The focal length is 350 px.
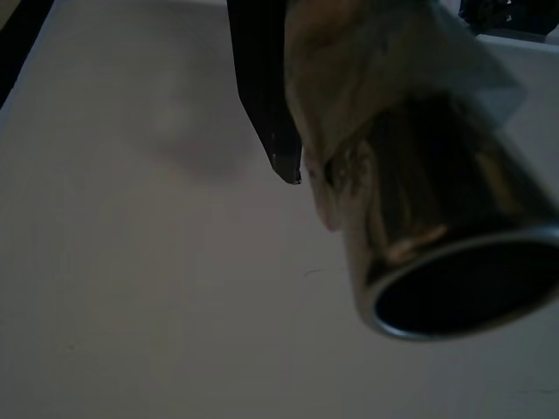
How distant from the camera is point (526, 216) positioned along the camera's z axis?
0.233 feet

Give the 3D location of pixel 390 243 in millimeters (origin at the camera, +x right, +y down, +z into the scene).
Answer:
(13, 3, 42)

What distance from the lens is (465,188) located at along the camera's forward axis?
0.136 feet

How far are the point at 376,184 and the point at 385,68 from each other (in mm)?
17

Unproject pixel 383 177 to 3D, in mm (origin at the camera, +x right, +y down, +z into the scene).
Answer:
(13, -5, 44)

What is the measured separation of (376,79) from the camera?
0.048 meters

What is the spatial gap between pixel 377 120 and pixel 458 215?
0.016 metres

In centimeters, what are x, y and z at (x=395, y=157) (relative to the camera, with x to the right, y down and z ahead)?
(1.5, -0.7, 4.4)

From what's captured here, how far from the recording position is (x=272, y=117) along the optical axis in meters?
0.071

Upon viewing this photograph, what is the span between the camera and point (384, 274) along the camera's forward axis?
43 mm

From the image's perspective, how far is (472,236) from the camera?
39 mm

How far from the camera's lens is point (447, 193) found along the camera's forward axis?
0.041m

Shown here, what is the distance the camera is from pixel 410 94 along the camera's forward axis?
0.046 metres

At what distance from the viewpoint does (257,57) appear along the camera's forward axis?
6.8 centimetres

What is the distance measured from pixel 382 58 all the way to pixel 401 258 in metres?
0.028
